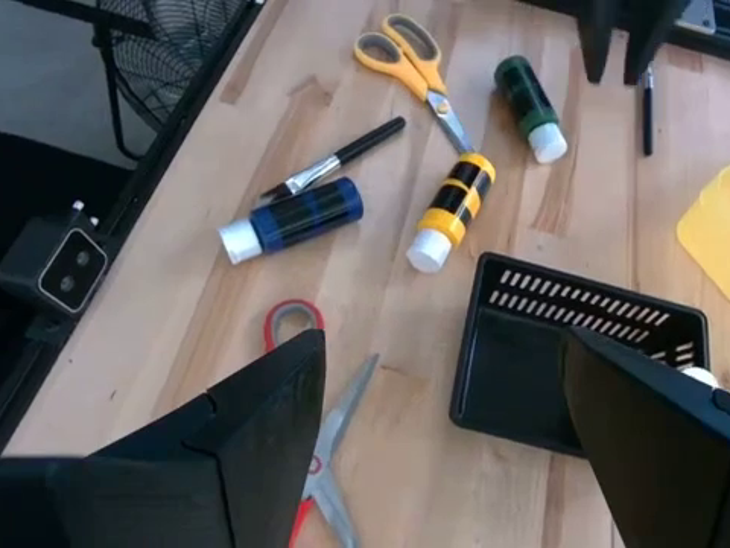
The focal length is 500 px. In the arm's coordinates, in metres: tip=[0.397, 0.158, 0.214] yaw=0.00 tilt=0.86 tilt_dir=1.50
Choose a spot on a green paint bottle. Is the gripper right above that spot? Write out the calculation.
Green paint bottle: at (531, 104)
Spot straight below the gripper: (398, 474)
Gap right in the picture: about 0.109 m
Gap up in the picture: about 0.288 m
Picture right, in the arm's axes = (cos(yaw), sin(yaw)) = (cos(0.00), sin(0.00)) = (1.000, 0.000)
Picture up, in the arm's axes = (-sin(yaw), cos(yaw)) = (0.000, 1.000)
Move = gap right * picture right + gap up * picture up = 0.109 * (1.000, 0.000) + 0.288 * (0.000, 1.000) = (0.109, 0.288) m
New position = tip + move = (0.397, 0.158) + (0.109, 0.288) = (0.506, 0.446) m
Length of the move = sqrt(0.109^2 + 0.288^2) = 0.308 m
Lined up (within 0.02 m)? 0.308 >= 0.02, so no
